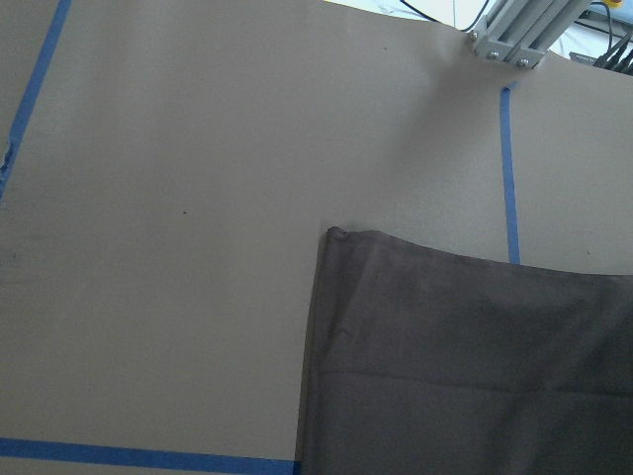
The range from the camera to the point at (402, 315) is 348 mm.
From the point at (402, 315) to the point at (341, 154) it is 141 mm.
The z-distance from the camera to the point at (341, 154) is 387 mm.
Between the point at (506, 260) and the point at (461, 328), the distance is 75 mm.
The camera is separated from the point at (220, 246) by 339 mm.
